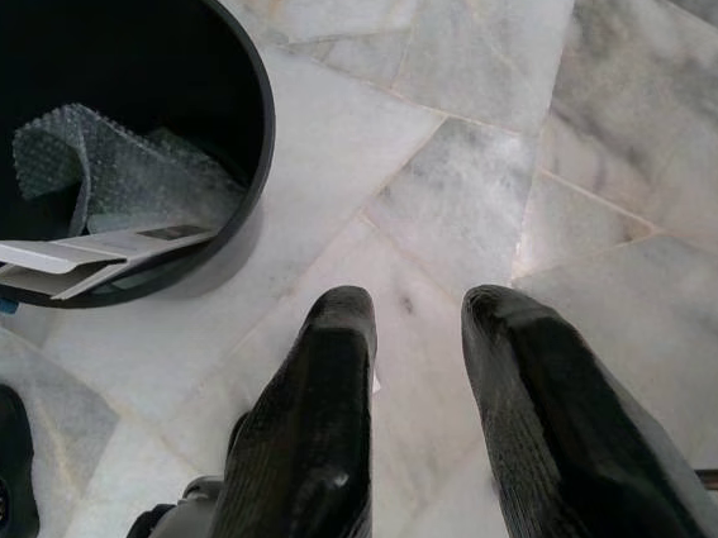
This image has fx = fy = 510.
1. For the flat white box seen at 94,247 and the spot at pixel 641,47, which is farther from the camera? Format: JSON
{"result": "spot at pixel 641,47"}
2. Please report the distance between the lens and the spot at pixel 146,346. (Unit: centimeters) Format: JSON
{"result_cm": 63.0}
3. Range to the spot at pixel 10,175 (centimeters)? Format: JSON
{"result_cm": 48.9}
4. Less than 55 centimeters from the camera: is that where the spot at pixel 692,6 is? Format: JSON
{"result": false}
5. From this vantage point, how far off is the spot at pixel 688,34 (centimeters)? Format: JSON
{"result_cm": 77.1}
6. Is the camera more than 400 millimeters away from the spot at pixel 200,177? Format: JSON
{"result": true}
